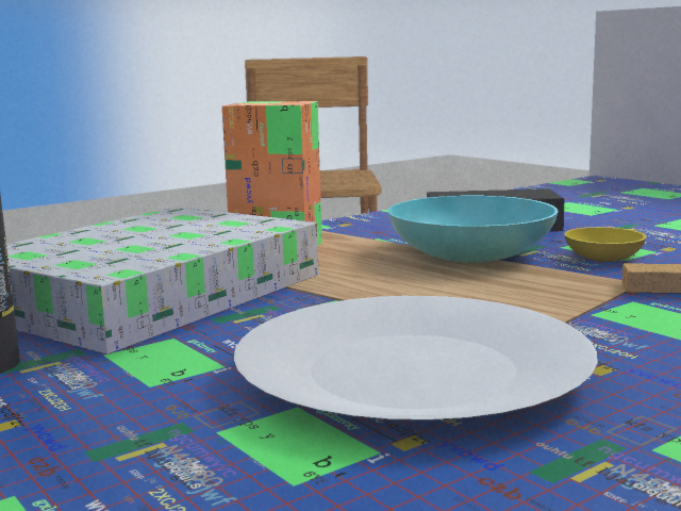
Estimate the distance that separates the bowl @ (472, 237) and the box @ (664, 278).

7.1in

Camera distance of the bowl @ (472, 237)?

33.2in

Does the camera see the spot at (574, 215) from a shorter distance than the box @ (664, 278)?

nope

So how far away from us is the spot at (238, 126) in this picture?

36.5in

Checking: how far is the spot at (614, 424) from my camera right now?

20.2in

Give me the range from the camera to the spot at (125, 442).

20.0in

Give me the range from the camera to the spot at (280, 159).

36.4in

